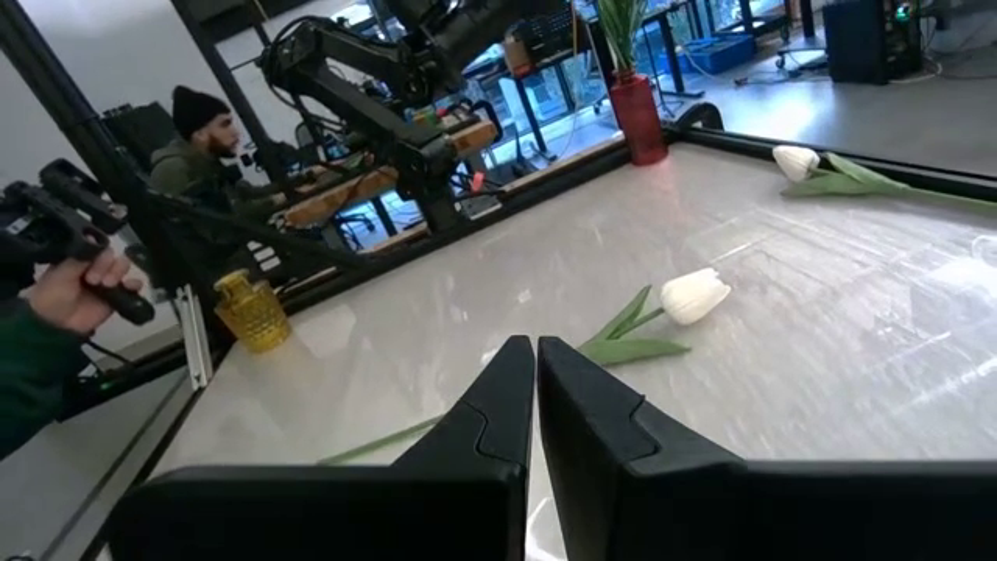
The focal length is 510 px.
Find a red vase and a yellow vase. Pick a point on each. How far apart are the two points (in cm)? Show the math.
Red vase: at (631, 95), depth: about 62.6 cm
Yellow vase: at (251, 312), depth: about 63.7 cm
Gap across the image: about 54.9 cm
Depth gap = 63.7 - 62.6 = 1.1 cm
Distance = sqrt(gap across the image^2 + depth gap^2) = sqrt(54.9^2 + 1.1^2) = 54.9 cm
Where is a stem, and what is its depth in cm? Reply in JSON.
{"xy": [651, 314], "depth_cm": 38.2}
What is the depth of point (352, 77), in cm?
73.0
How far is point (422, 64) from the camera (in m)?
0.606
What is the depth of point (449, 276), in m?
0.641
